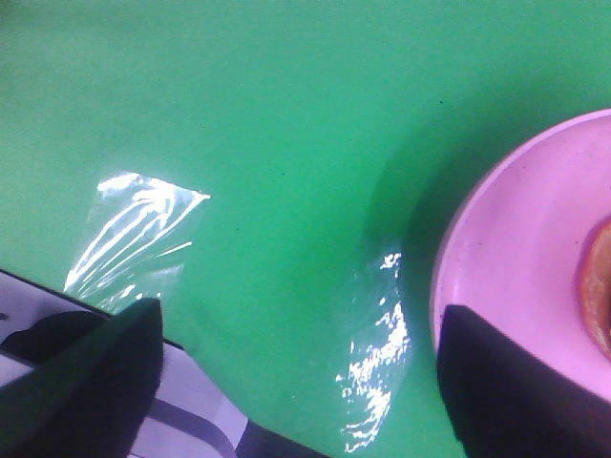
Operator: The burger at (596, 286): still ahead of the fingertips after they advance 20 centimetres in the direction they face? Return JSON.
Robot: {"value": false}
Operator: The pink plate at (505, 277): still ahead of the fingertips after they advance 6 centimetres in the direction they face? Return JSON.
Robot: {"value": true}
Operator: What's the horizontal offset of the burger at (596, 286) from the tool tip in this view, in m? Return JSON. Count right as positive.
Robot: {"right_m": 0.154}
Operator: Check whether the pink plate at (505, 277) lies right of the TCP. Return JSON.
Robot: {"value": true}
